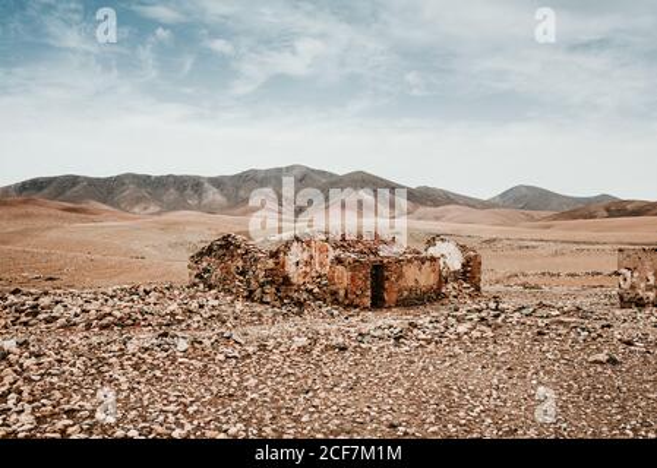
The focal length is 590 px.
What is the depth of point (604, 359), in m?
6.971
